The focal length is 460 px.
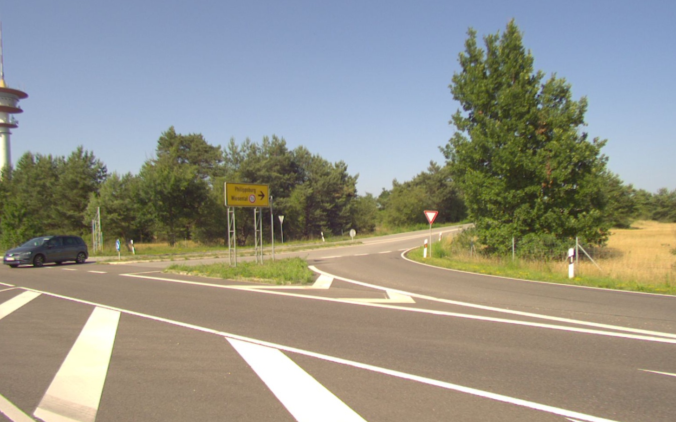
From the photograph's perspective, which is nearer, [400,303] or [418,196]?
[400,303]

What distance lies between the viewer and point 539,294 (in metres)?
11.3

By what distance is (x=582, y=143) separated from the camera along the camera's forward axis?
1959 cm

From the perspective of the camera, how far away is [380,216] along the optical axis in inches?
2644

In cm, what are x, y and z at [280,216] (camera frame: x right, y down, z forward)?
(-598, 55, 4737)

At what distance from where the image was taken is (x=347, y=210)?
5979 centimetres

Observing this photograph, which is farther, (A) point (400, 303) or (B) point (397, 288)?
(B) point (397, 288)

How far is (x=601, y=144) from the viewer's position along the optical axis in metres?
20.5

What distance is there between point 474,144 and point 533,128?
9.39 ft

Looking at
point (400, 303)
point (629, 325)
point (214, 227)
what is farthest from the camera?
point (214, 227)

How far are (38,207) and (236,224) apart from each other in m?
27.4

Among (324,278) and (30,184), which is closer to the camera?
(324,278)

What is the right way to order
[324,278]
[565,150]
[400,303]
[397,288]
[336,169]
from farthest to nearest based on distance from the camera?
[336,169]
[565,150]
[324,278]
[397,288]
[400,303]

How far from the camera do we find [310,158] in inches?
2347

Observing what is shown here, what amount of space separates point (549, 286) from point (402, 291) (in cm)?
438

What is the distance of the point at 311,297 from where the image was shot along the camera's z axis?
35.2ft

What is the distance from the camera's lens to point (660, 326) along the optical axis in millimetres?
7314

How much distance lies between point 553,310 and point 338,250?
25730 millimetres

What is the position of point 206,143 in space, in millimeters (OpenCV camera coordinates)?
(-21538, -10783, 75132)

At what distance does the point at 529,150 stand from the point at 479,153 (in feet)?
10.6

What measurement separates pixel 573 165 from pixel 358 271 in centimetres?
1054

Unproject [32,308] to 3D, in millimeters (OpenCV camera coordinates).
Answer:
(-6332, 1969, 9254)

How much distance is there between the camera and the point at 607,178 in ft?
65.3
